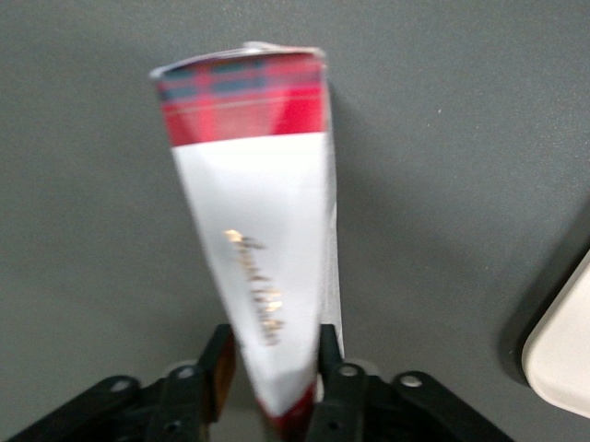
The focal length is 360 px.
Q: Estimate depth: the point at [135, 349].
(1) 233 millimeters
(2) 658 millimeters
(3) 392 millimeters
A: (1) 233 millimeters
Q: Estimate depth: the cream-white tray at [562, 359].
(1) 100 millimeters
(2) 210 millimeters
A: (2) 210 millimeters
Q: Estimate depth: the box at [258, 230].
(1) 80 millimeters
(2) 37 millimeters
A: (1) 80 millimeters
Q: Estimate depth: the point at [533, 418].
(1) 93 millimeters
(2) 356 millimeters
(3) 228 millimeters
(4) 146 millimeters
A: (3) 228 millimeters
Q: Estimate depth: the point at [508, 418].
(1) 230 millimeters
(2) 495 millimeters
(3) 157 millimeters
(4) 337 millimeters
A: (1) 230 millimeters
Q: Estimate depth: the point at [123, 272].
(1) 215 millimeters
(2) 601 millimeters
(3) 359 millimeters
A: (1) 215 millimeters
